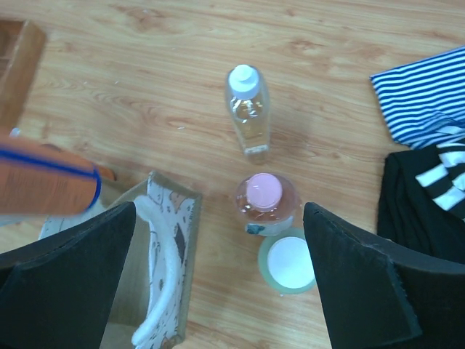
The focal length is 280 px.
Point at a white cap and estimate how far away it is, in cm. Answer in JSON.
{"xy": [244, 78], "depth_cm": 28.3}
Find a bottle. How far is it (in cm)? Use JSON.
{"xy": [248, 99], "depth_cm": 30.2}
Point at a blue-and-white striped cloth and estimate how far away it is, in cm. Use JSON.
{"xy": [420, 94], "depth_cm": 42.6}
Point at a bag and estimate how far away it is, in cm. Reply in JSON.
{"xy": [167, 294], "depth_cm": 28.2}
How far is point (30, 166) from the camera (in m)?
0.173
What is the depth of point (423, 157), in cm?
37.8
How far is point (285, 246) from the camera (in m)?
0.269
